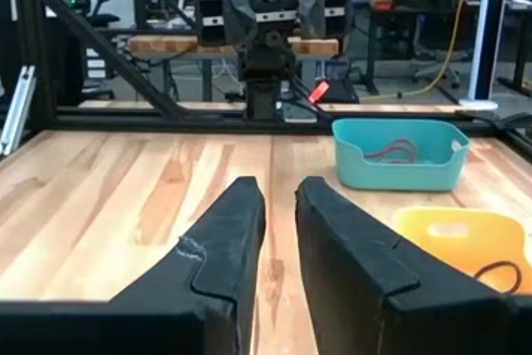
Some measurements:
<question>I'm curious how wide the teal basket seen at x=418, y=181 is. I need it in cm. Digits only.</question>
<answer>14.3</answer>
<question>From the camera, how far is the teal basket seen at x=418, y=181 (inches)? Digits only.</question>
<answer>21.9</answer>
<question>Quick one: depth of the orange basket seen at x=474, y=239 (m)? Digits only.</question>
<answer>0.397</answer>
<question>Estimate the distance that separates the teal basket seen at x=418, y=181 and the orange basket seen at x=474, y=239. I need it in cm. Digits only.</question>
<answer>16.1</answer>
